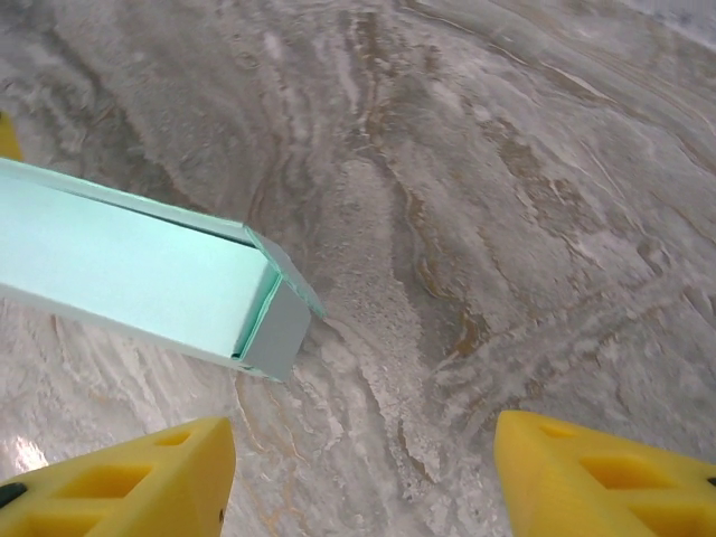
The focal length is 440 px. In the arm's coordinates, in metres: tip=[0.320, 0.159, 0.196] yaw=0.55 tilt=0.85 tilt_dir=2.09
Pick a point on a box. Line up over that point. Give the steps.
Box: pixel (122, 273)
Going straight down, the gripper lands at: (353, 450)
Offset right in the picture ≈ -0.083 m
Offset up in the picture ≈ 0.056 m
Picture right, in the arm's axes = (cos(yaw), sin(yaw)) = (cos(0.55), sin(0.55)) = (0.853, 0.523)
Picture up, in the arm's axes = (-sin(yaw), cos(yaw)) = (-0.523, 0.853)
Move = offset right × picture right + offset up × picture up = -0.083 × (0.853, 0.523) + 0.056 × (-0.523, 0.853) = (-0.100, 0.004) m
Goal = tip + move = (0.320, 0.159) + (-0.100, 0.004) = (0.220, 0.163) m
Length of the move = √((-0.100)² + 0.004²) = 0.100 m
Lined up before the move (within 0.02 m)? 0.100 ≥ 0.02, so no
